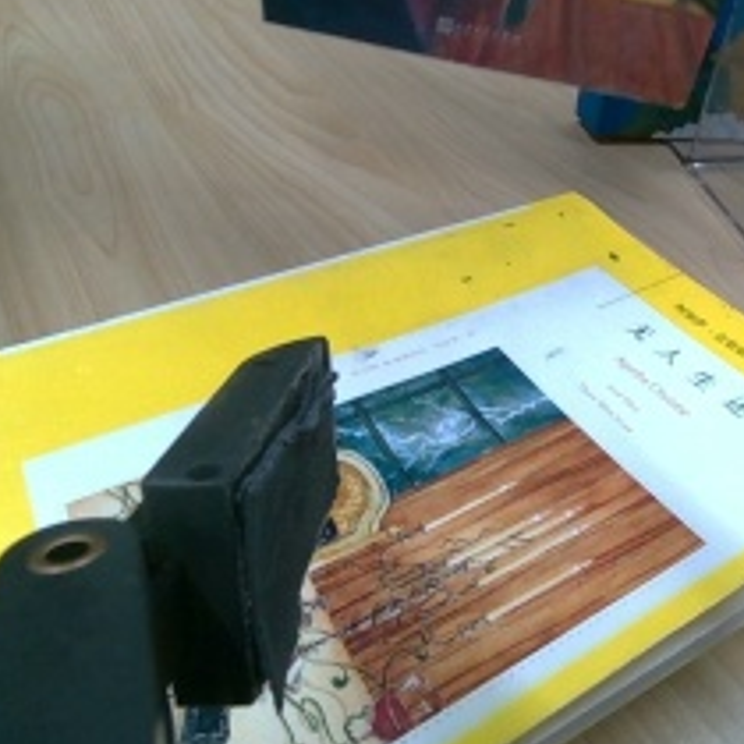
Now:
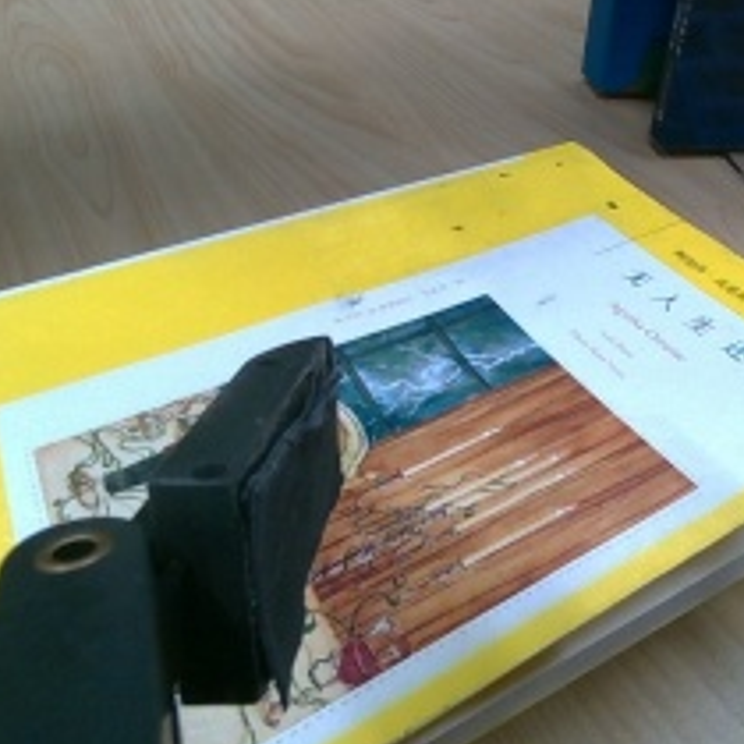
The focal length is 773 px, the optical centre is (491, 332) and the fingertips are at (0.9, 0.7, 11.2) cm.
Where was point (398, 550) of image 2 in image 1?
[424, 605]
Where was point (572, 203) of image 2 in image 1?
[575, 254]
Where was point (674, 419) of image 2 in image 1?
[681, 475]
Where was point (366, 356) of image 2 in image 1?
[384, 409]
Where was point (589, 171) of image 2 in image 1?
[591, 222]
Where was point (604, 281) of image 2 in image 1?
[608, 334]
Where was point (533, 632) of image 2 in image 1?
[556, 687]
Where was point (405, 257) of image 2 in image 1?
[417, 309]
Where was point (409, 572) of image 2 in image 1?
[435, 627]
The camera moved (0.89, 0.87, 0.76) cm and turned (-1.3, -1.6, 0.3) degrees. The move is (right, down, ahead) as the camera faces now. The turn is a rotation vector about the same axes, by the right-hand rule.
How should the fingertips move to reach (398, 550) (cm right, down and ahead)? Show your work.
In image 1: (424, 605)
Lens distortion: small
Without the rotation = (424, 605) rotated by (1.3, 1.6, -0.3) degrees = (448, 585)
Disparity in x = 448 - 398 = 50 px
Pixels from centre = 448 - 491 = -43 px
Depth = (focal length · move right - pixels from centre · move ahead) / disparity = (773 · 0.89 - (-43) · 0.76) / 50 = (687.97 - (-32.68)) / 50 = 720.65 / 50 = 14.4 cm
Right of the camera = (x - centre x) · depth / focal length = (398 - 491) · 14.4 / 773 = -1.7 cm
Down from the camera = (y - centre y) · depth / focal length = (550 - 332) · 14.4 / 773 = 4.1 cm
Offset = (right, down, depth) - fingertips = (-1.7, 4.1, 14.4) - (0.9, 0.7, 11.2) = (-2.6, 3.4, 3.2) cm
If I closed now, would that point be between the fingertips? no
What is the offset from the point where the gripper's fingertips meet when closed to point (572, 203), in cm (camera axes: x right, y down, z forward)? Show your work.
In image 1: (575, 254)
Lens distortion: small
Without the rotation = (575, 254) rotated by (1.3, 1.6, -0.3) degrees = (597, 235)
Disparity in y = 235 - 203 = 32 px
Pixels from centre = 235 - 332 = -97 px
Depth = (focal length · move down - pixels from centre · move ahead) / disparity = (773 · 0.87 - (-97) · 0.76) / 32 = (672.51 - (-73.72)) / 32 = 746.23 / 32 = 23.3 cm
Right of the camera = (x - centre x) · depth / focal length = (572 - 491) · 23.3 / 773 = 2.4 cm
Down from the camera = (y - centre y) · depth / focal length = (203 - 332) · 23.3 / 773 = -3.9 cm
Offset = (right, down, depth) - fingertips = (2.4, -3.9, 23.3) - (0.9, 0.7, 11.2) = (1.5, -4.6, 12.1) cm
If I closed now, would that point be between the fingertips? no
